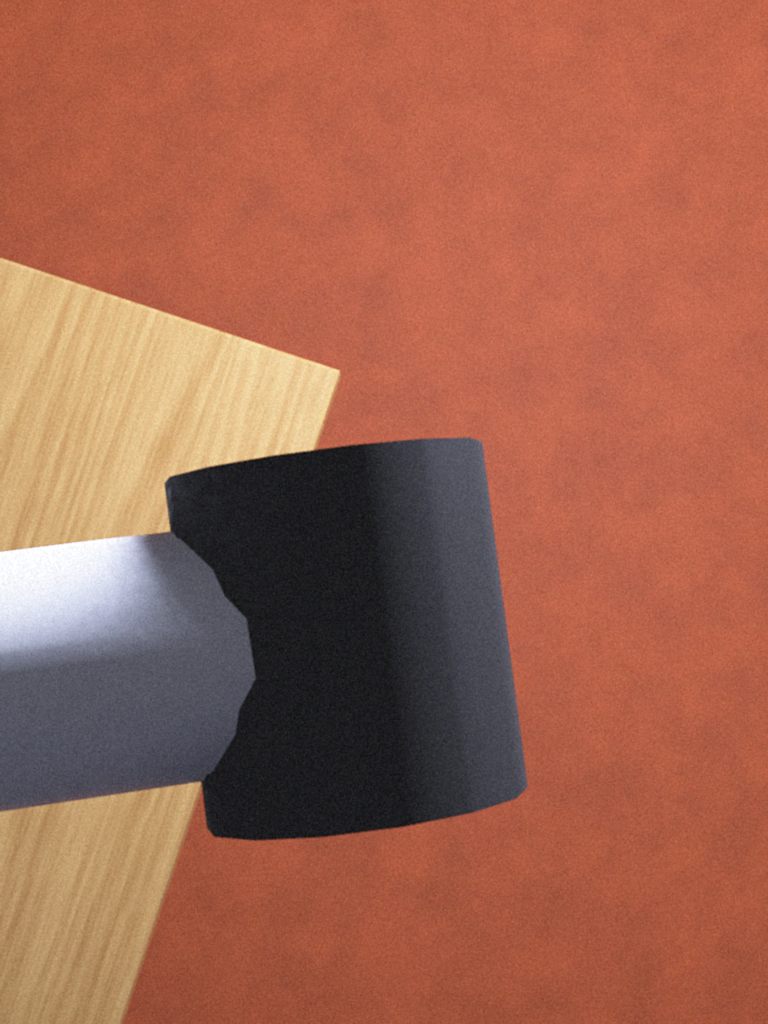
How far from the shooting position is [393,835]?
184.4 cm

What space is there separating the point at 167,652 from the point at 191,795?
0.625m

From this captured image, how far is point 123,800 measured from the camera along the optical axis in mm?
934

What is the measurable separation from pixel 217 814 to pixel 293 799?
0.023 metres

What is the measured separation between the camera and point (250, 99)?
1.881 metres

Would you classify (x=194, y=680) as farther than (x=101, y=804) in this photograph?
No

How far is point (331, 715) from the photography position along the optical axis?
324mm

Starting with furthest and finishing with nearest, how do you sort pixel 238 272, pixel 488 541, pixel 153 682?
pixel 238 272 > pixel 488 541 > pixel 153 682

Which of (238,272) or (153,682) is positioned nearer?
(153,682)

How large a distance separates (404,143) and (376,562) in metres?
1.613

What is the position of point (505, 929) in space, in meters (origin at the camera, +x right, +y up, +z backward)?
(0.139, -0.477, -1.839)

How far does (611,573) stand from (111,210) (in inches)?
28.27

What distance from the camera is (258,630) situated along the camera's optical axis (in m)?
0.329

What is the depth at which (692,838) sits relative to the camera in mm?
1843

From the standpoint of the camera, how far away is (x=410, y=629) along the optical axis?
0.328 metres

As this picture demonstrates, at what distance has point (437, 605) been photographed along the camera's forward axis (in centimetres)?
33.1

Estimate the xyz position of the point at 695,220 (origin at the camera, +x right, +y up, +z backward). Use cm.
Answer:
(36.3, 33.9, -187.3)

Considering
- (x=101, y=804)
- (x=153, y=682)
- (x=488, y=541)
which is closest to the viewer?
(x=153, y=682)

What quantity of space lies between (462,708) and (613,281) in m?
1.589

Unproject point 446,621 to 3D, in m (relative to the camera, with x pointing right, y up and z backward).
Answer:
(0.013, -0.023, -0.332)

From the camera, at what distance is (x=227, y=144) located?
1.879 metres
